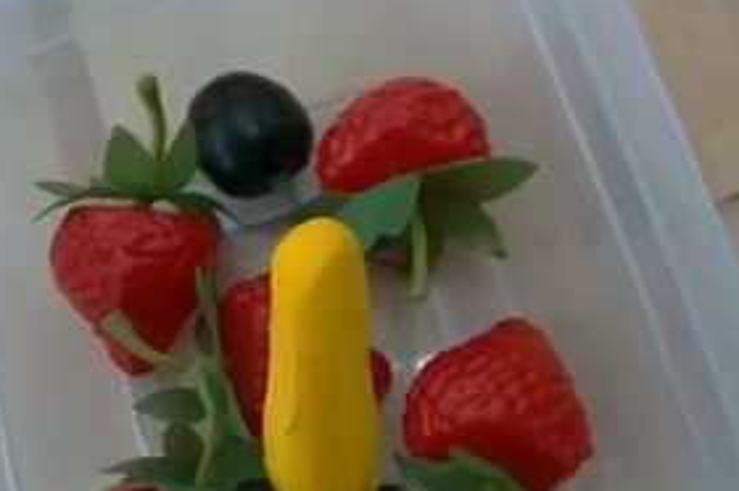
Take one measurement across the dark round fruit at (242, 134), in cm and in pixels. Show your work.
True span: about 2.6 cm
Opposite edges: (198, 149), (306, 113)
Span in the image = sqrt((306 - 198)^2 + (149 - 113)^2) = 114 px
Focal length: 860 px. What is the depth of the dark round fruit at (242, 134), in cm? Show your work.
Distance = focal length * true span / span in the image = 860 * 2.6 / 114 = 19.6 cm
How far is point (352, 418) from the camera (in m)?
0.10
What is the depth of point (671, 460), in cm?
19.2
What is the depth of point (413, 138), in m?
0.19
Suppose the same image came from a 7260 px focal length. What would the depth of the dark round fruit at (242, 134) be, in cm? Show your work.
Distance = focal length * true span / span in the image = 7260 * 2.6 / 114 = 165.6 cm
